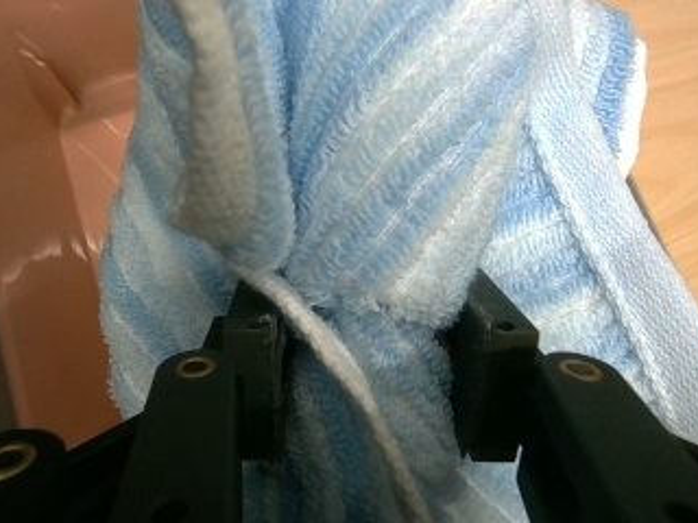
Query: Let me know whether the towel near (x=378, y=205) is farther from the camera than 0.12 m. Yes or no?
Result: No
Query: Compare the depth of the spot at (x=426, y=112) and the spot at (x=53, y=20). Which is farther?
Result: The spot at (x=53, y=20)
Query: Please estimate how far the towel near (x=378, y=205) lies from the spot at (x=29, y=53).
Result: 0.185 m
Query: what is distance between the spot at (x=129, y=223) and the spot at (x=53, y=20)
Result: 0.139 m
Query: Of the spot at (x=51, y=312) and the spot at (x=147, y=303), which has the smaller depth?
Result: The spot at (x=147, y=303)
